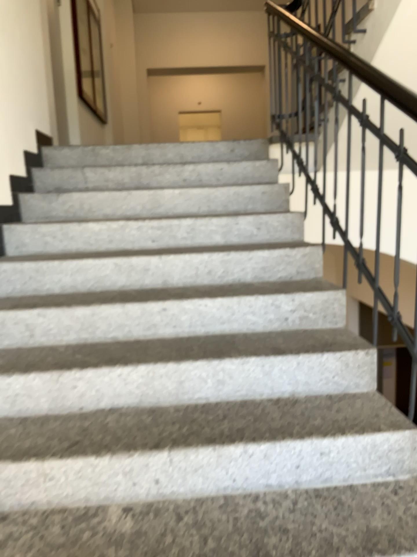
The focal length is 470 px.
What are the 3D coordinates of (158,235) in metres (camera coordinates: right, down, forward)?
(-0.20, -0.15, 1.89)

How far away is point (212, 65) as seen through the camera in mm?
3168

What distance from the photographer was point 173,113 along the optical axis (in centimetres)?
252

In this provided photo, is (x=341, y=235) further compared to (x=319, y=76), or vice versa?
(x=319, y=76)

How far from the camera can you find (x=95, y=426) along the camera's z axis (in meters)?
1.52

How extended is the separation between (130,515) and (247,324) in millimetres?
882

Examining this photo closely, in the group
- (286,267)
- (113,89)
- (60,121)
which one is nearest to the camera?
(286,267)

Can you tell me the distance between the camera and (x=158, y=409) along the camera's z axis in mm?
1592

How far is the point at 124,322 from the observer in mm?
1901

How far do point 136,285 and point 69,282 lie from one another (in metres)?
0.22

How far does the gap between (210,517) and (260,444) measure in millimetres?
248

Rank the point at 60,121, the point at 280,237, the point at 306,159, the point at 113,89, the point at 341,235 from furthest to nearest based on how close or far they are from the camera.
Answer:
the point at 60,121 → the point at 113,89 → the point at 306,159 → the point at 280,237 → the point at 341,235

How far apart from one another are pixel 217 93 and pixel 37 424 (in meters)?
2.05

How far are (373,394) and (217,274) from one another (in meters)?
0.73

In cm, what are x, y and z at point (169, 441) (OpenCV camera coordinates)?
(-12, 52, 143)

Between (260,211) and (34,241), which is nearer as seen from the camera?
(34,241)

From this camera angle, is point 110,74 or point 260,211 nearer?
point 260,211

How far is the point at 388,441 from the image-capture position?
143 cm

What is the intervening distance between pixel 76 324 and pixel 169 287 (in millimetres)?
409

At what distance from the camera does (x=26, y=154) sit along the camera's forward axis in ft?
6.67

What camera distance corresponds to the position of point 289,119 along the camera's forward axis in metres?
2.73

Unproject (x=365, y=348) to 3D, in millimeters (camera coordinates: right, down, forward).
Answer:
(593, 285, 1761)

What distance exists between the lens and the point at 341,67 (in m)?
2.09
